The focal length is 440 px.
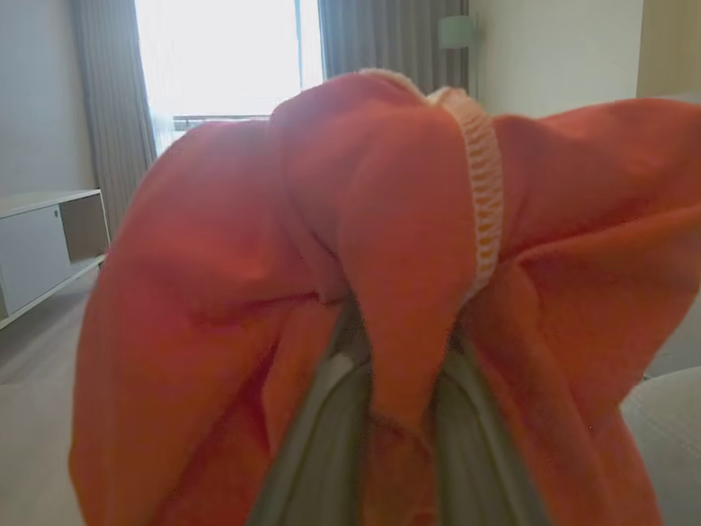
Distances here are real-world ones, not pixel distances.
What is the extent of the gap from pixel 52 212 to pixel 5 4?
1200 millimetres

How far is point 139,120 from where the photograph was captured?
3.10 meters

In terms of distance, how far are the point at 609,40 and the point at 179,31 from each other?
2.83m

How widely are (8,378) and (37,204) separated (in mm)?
599

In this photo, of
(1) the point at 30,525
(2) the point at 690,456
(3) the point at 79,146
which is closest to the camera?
(2) the point at 690,456

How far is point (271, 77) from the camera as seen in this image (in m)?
3.38

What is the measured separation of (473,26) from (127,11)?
2406 millimetres

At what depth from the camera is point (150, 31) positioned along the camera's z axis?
119.51 inches

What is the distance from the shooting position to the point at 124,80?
9.960 ft

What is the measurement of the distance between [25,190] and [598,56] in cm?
294.4

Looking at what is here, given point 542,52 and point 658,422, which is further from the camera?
point 542,52

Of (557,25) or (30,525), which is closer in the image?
(30,525)

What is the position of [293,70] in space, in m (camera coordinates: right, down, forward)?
(-0.441, -1.478, 3.388)

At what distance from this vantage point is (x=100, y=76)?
118.37 inches

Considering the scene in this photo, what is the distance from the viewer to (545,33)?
2.50 meters

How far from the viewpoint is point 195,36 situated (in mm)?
3218

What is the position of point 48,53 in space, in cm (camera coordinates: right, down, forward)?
(-167.5, -116.5, 255.3)

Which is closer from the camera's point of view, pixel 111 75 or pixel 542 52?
pixel 542 52

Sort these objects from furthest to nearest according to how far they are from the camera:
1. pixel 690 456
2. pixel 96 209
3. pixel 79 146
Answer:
pixel 79 146 → pixel 96 209 → pixel 690 456

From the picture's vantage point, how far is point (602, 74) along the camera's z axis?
208.9 cm

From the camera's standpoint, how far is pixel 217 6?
319.3 cm

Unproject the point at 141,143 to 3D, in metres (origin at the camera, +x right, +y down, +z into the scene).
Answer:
(-1.412, -0.816, 3.141)

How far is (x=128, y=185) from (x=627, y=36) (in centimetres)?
313.3
